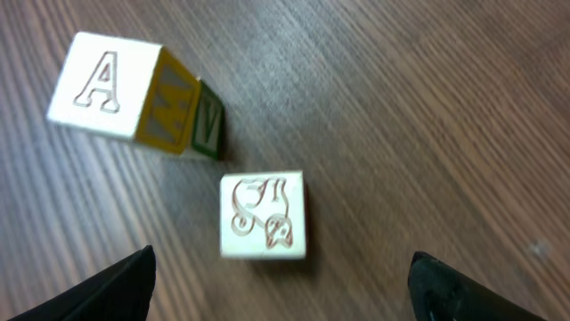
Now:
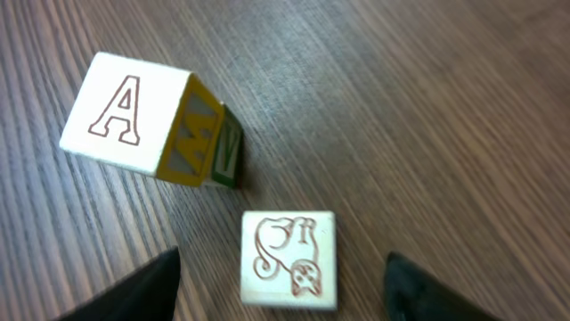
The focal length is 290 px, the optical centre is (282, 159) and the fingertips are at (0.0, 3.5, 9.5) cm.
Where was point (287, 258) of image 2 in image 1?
[261, 214]
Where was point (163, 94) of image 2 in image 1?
[138, 66]
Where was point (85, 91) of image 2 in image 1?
[68, 67]
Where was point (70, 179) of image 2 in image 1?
[66, 160]
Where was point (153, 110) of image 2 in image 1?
[130, 80]
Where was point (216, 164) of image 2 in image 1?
[197, 135]
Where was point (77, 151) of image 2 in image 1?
[65, 120]
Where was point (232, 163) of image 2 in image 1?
[213, 136]
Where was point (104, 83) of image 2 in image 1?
[85, 59]
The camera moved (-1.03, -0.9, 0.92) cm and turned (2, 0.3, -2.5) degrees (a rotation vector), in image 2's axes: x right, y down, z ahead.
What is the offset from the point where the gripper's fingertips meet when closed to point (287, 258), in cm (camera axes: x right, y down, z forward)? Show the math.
In image 1: (261, 214)
Lens distortion: small
With the camera's turn undone = (261, 214) rotated by (-2, -0.3, 2.5) degrees = (257, 224)
Disparity in y = 224 - 258 = -34 px
Pixels from centre = 224 - 159 = 65 px
Depth = (focal length * move down - pixels from centre * move ahead) / disparity = (290 * (-0.9) - 65 * 0.92) / (-34) = (-261 - 59.8) / (-34) = -320.8 / (-34) = 9.4 cm
Right of the camera = (x - centre x) * depth / focal length = (287 - 282) * 9.4 / 290 = 0.2 cm
Down from the camera = (y - centre y) * depth / focal length = (258 - 159) * 9.4 / 290 = 3.2 cm
Offset = (right, down, depth) - fingertips = (0.2, 3.2, 9.4) - (0.0, 3.5, 9.5) = (0.2, -0.3, -0.1) cm
Between the fingers? yes
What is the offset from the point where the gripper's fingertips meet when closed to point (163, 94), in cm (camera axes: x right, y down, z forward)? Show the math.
In image 1: (138, 66)
Lens distortion: small
With the camera's turn undone = (138, 66) rotated by (-2, -0.3, 2.5) degrees = (142, 71)
Disparity in y = 71 - 94 = -23 px
Pixels from centre = 71 - 159 = -88 px
Depth = (focal length * move down - pixels from centre * move ahead) / disparity = (290 * (-0.9) - (-88) * 0.92) / (-23) = (-261 - (-80.96)) / (-23) = -180.04 / (-23) = 7.8 cm
Right of the camera = (x - centre x) * depth / focal length = (163 - 282) * 7.8 / 290 = -3.2 cm
Down from the camera = (y - centre y) * depth / focal length = (94 - 159) * 7.8 / 290 = -1.7 cm
Offset = (right, down, depth) - fingertips = (-3.2, -1.7, 7.8) - (0.0, 3.5, 9.5) = (-3.2, -5.2, -1.7) cm
Between the fingers? no
